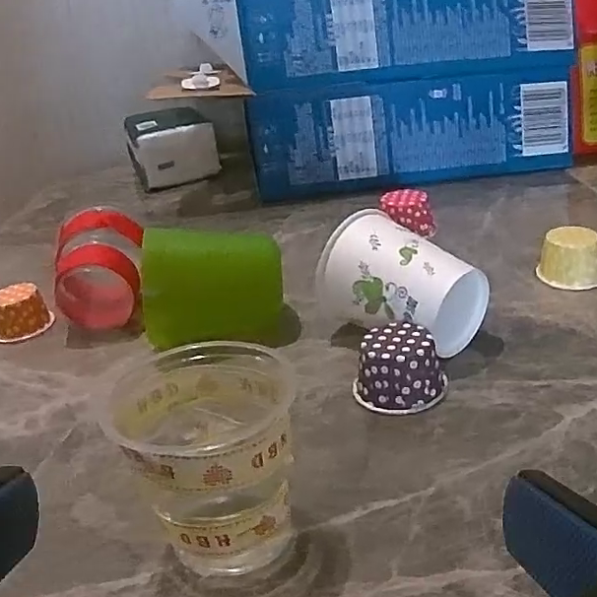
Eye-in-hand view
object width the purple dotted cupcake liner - 1.8 inches
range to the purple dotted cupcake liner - 13.9 inches
